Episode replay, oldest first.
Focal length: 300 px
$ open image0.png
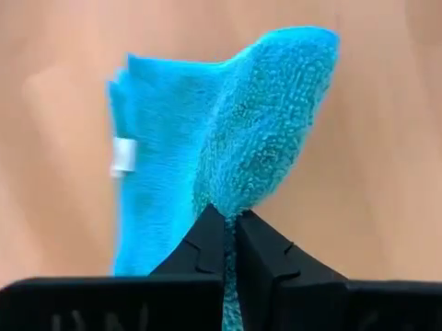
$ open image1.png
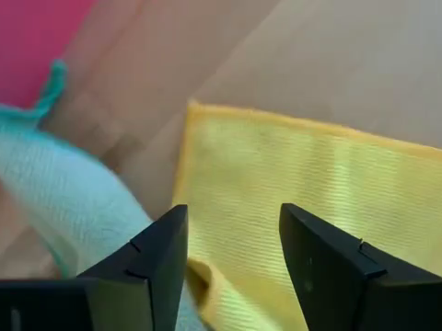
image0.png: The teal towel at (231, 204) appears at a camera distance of 10.0cm.
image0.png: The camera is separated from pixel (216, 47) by 18.4cm.
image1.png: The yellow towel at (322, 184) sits 16.4cm from the camera.
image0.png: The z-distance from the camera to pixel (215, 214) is 9.4cm.
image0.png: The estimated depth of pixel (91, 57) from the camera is 18.7cm.
